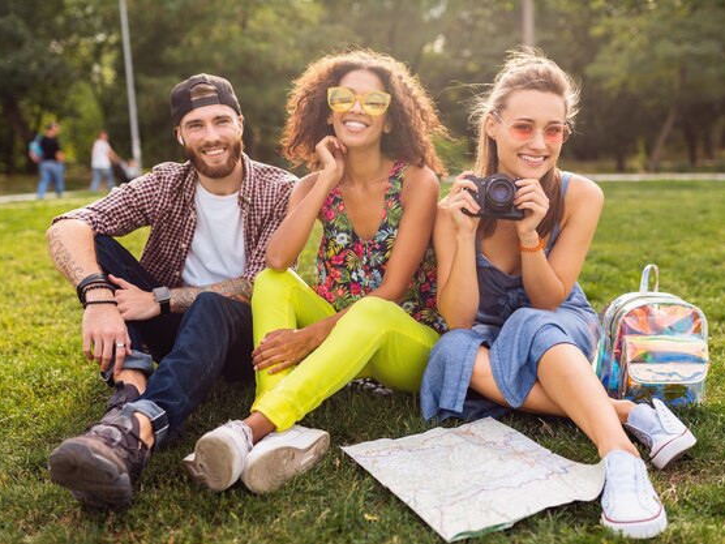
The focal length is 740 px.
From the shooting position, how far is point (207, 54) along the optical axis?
91.4ft

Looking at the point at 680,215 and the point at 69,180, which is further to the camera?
the point at 69,180

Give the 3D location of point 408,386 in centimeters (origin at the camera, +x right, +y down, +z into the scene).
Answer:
(19, 47, 308)

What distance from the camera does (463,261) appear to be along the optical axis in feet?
9.50

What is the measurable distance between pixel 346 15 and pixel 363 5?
895mm

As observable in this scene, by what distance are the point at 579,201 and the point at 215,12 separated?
28.3 m

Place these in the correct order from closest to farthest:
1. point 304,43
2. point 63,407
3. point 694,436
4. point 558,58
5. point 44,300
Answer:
1. point 694,436
2. point 63,407
3. point 44,300
4. point 304,43
5. point 558,58

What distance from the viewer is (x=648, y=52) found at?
83.0 ft

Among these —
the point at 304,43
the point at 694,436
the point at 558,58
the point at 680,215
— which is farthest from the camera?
the point at 558,58

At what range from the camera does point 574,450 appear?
265 centimetres

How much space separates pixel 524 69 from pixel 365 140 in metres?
0.71

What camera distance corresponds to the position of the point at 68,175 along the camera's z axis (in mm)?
34054

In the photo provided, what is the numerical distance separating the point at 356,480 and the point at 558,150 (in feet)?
4.95

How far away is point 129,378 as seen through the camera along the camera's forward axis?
110 inches

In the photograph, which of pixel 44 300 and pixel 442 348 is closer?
pixel 442 348

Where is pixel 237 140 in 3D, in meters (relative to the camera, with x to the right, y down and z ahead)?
(-0.57, -0.61, 3.42)

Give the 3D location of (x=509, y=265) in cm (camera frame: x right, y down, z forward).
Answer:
(62, -3, 315)

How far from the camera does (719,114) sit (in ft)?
110

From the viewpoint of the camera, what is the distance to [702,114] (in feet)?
110

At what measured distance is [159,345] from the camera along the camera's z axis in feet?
10.9

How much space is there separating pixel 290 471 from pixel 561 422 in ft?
3.58

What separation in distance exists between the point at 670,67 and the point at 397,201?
26.6 meters

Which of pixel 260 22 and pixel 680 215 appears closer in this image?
pixel 680 215
